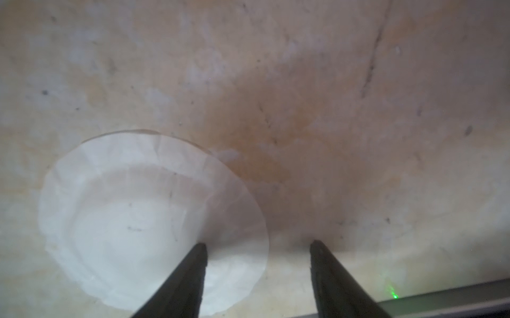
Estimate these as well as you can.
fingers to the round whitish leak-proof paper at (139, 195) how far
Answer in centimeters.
about 6.8 cm
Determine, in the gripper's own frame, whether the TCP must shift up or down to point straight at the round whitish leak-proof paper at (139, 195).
up
